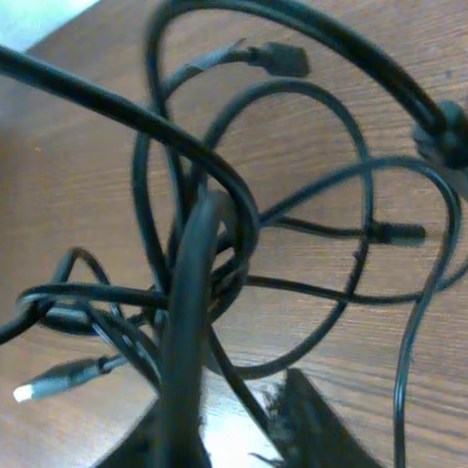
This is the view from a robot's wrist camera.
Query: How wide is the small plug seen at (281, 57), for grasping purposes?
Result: 26 millimetres.
